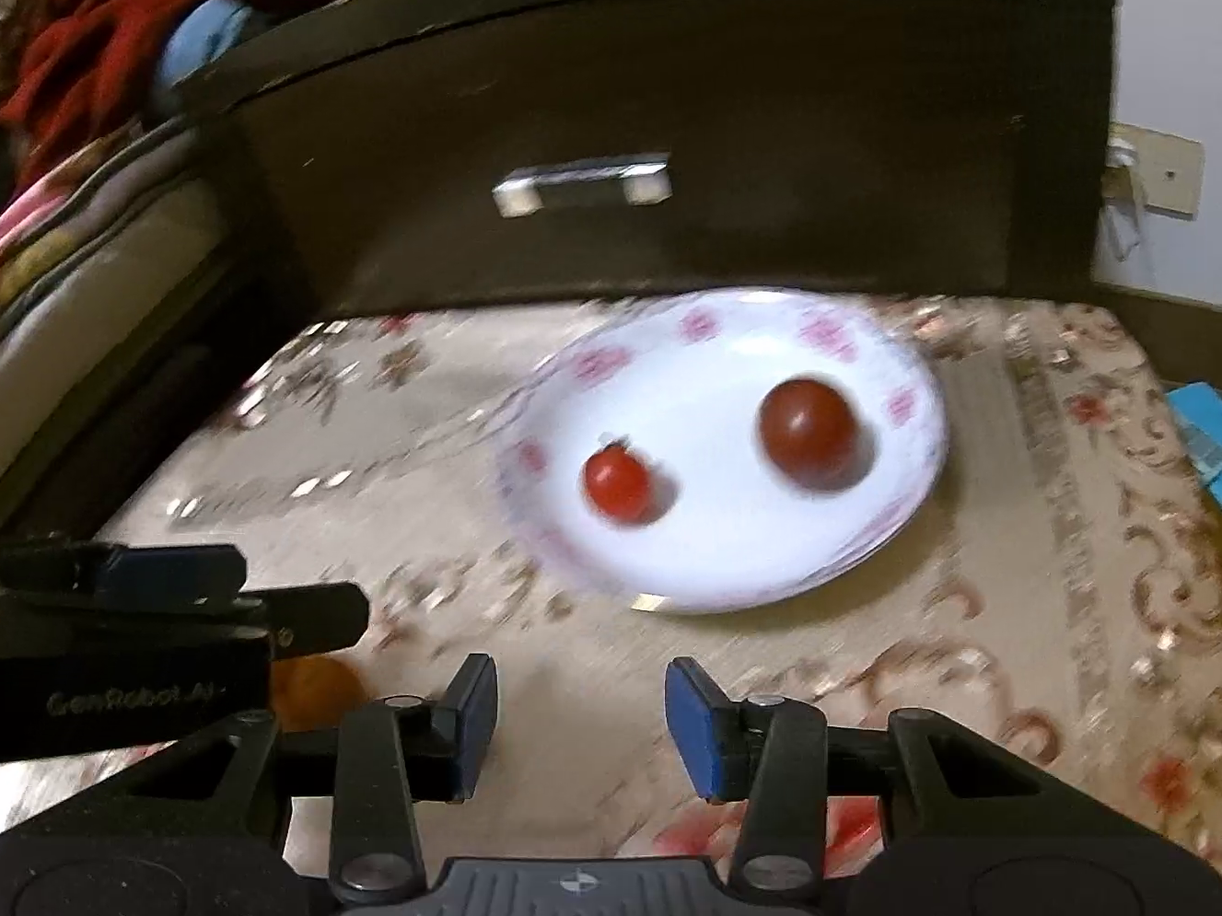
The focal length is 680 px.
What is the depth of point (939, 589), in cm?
21.9
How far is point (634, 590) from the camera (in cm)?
22.9
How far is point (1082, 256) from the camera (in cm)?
26.2
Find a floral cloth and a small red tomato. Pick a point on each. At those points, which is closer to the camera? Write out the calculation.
Floral cloth: at (1052, 603), depth: about 19.9 cm
Small red tomato: at (617, 482), depth: about 26.5 cm
Depths: 19.9 < 26.5
Closer to the camera: floral cloth
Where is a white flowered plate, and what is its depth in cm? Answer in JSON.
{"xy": [679, 374], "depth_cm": 32.1}
